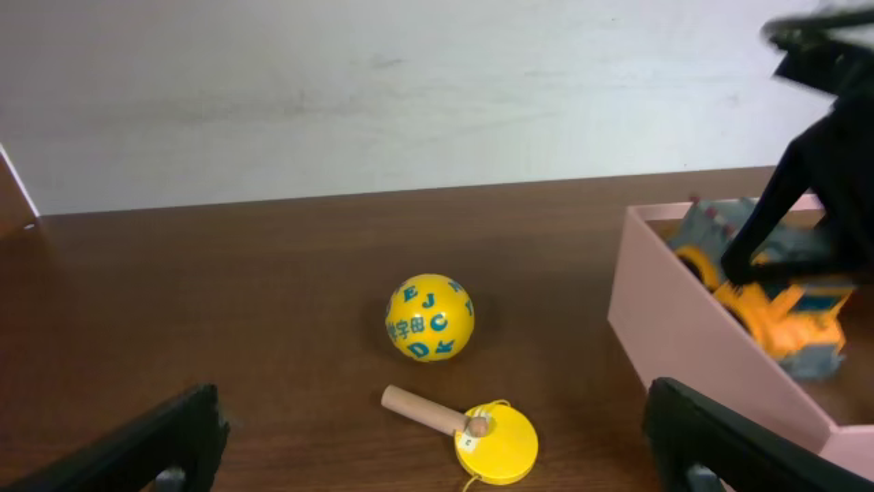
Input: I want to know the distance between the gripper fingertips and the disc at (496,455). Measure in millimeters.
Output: Around 186 mm to the disc at (496,455).
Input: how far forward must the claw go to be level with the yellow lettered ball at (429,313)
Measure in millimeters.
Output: 196 mm in the pointing direction.
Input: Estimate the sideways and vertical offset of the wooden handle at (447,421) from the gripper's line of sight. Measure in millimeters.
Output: Needs 6 mm right and 146 mm down to point at the wooden handle at (447,421).
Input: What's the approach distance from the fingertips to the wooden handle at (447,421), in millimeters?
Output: 128 mm more.
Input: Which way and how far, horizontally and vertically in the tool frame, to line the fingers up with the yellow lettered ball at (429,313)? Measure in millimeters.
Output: To center the yellow lettered ball at (429,313) on the tool axis, the gripper moves 7 mm left and 112 mm down.
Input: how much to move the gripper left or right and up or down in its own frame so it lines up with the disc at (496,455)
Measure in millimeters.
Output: In the gripper's frame, pointing the fingers straight at the disc at (496,455) calls for a shift of 34 mm right and 149 mm down.
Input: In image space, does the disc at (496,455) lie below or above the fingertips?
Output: In the image, the disc at (496,455) is below the fingertips.
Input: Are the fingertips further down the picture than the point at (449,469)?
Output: No.
